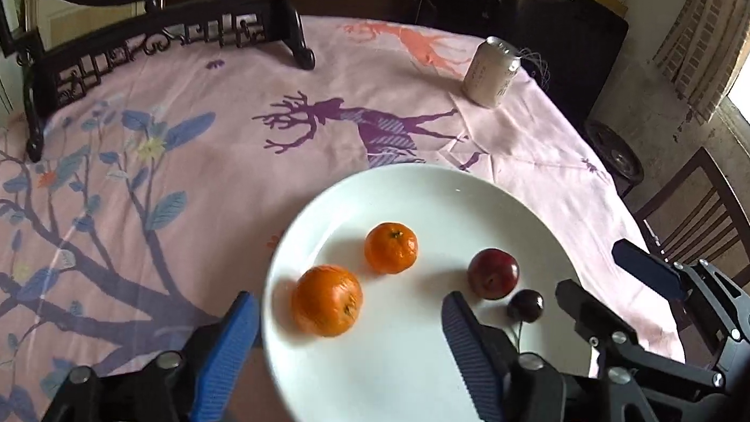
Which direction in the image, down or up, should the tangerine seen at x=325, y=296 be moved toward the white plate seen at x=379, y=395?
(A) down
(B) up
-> (A)
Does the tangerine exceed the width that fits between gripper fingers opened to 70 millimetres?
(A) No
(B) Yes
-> (A)
